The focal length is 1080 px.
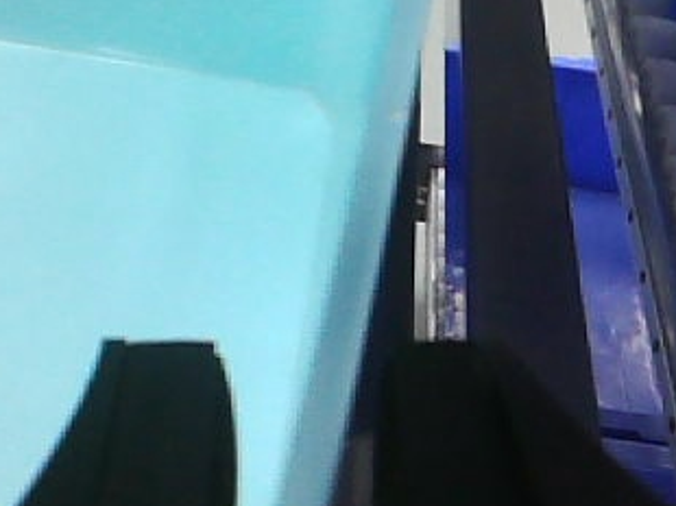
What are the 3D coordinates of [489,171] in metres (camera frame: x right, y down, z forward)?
(0.056, -0.030, 0.402)

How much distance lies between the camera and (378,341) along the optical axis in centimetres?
29.0

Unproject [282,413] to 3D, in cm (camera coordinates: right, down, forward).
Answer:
(-1.2, 3.5, 24.5)

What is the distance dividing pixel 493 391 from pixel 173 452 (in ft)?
0.10

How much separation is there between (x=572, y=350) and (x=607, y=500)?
0.27 metres

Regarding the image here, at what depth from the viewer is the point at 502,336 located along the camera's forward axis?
0.35 m

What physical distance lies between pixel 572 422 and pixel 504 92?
13.59 inches

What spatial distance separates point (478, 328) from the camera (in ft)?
1.15

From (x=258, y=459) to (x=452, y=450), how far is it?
0.499ft

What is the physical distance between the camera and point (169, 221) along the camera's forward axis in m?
0.22

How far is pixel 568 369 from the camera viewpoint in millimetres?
346

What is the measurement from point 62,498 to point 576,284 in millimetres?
302

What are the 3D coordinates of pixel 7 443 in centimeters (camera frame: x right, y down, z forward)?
(-6.3, 3.6, 21.0)

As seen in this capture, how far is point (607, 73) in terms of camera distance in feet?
1.80

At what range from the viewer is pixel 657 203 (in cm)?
45.6

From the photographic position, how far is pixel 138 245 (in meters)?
0.22

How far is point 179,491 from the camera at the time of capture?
0.09 meters

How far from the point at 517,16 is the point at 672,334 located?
150 mm
